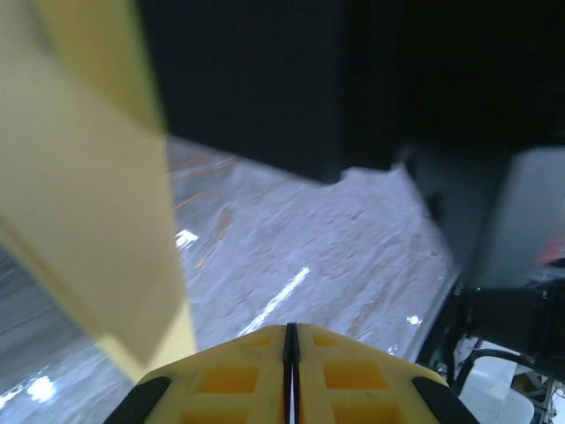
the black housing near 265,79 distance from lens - 5.6 centimeters.
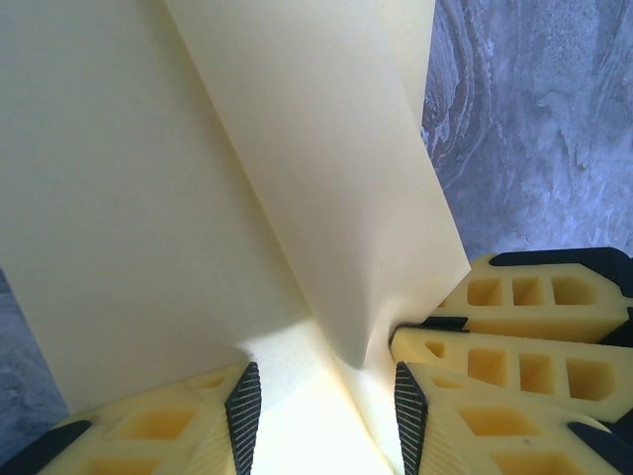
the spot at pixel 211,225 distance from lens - 7.3 centimeters.
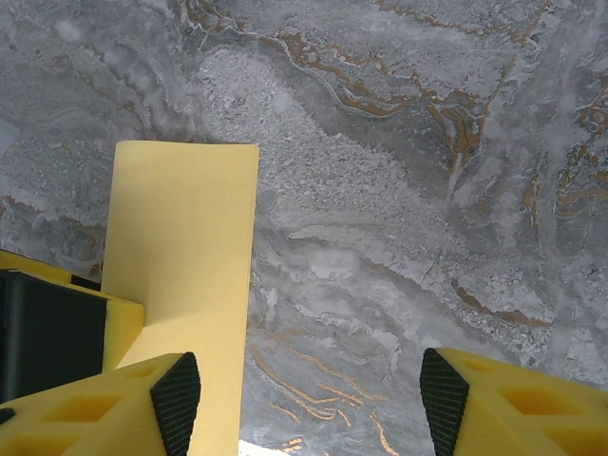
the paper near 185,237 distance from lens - 21.3 centimeters.
